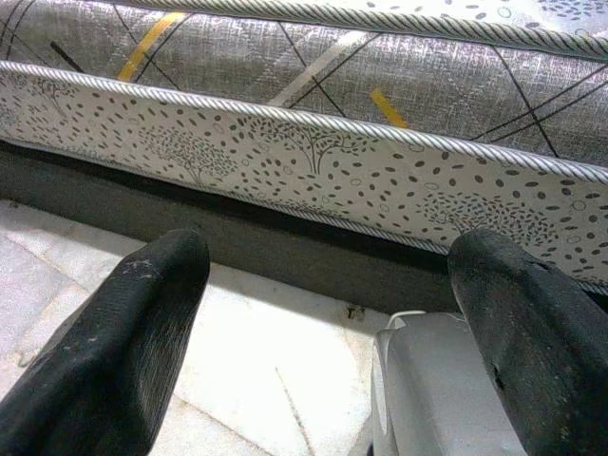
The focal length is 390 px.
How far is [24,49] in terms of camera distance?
0.369m

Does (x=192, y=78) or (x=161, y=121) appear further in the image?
(x=161, y=121)

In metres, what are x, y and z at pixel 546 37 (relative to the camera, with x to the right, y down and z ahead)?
(0.138, -0.111, 0.221)

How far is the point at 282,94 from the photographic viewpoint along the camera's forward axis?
0.971ft

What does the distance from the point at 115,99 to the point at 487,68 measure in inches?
12.75

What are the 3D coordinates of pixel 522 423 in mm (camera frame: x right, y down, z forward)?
(40, 36, 71)

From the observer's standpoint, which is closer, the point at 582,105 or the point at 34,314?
the point at 582,105

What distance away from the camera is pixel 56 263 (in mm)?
662

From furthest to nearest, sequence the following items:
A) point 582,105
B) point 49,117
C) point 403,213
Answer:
1. point 49,117
2. point 403,213
3. point 582,105

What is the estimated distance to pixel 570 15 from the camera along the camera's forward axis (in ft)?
0.773

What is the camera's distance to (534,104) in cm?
23.1

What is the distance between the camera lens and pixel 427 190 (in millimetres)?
310

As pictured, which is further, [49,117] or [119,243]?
[119,243]

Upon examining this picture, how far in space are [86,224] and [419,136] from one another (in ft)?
2.158

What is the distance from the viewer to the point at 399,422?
0.623 ft

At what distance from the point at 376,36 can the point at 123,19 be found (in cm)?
21.3

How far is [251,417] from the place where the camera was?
50.6 centimetres

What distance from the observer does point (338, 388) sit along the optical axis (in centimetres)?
51.0

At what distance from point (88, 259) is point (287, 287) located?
353 mm

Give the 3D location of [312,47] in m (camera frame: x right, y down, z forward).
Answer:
(0.003, -0.127, 0.268)

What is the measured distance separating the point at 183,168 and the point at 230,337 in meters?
0.261

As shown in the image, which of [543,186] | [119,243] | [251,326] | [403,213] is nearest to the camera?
[543,186]

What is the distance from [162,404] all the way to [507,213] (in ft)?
0.957
